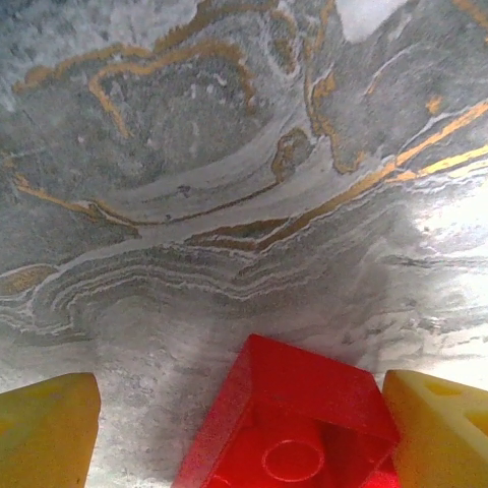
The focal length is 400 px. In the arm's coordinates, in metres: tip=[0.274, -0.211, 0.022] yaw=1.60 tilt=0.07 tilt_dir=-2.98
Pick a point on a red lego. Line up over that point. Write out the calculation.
Red lego: at (299, 419)
Where the gripper would land: (238, 394)
Gap right in the image ≈ 0.013 m
Gap up in the image ≈ 0.003 m
Image right, in the arm's axes = (cos(yaw), sin(yaw)) = (cos(1.60), sin(1.60)) = (-0.029, 1.000)
Image up, in the arm's axes = (-sin(yaw), cos(yaw)) = (-1.000, -0.029)
Move = gap right × image right + gap up × image up = 0.013 × (-0.029, 1.000) + 0.003 × (-1.000, -0.029) = (-0.003, 0.013) m
Goal = tip + move = (0.274, -0.211) + (-0.003, 0.013) = (0.271, -0.198) m
Length of the move = √((-0.003)² + 0.013²) = 0.013 m
Already lined up (within 0.02 m)? 0.013 < 0.02, so yes
